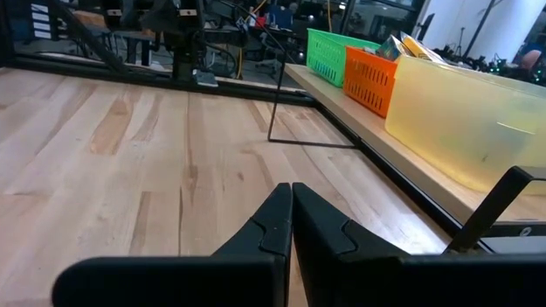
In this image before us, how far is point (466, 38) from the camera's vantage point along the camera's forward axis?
384.1cm

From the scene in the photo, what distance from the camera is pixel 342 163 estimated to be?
20.68 inches

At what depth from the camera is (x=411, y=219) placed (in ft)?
1.352

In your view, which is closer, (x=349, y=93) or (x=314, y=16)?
(x=349, y=93)

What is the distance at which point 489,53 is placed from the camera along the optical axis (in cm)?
376.4

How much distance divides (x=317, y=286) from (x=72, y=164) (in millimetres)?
383

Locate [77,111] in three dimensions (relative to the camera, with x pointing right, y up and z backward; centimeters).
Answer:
(-33.5, 7.2, -48.0)

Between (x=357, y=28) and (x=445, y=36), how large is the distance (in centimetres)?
124.4

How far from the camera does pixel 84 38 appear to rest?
59.5 cm

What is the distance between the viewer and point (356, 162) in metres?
0.548

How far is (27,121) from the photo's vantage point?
0.419m

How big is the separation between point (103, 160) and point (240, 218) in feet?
0.667

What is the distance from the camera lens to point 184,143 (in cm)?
46.4

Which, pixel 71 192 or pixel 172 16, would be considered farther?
pixel 172 16

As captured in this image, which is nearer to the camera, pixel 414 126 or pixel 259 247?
pixel 259 247

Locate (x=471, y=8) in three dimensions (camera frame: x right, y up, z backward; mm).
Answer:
(2623, 1916, -3728)

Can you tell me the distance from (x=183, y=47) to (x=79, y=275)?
69.4cm

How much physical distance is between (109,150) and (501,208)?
433mm

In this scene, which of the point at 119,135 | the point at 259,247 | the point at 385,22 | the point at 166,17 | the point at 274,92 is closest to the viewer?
the point at 259,247

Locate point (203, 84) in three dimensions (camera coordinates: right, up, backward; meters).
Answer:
(-0.175, 0.173, -0.710)

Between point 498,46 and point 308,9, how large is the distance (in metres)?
2.542

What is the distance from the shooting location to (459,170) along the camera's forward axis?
19.6 centimetres

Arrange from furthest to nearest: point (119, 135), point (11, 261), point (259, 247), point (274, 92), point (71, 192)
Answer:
point (274, 92) > point (119, 135) > point (71, 192) > point (11, 261) > point (259, 247)
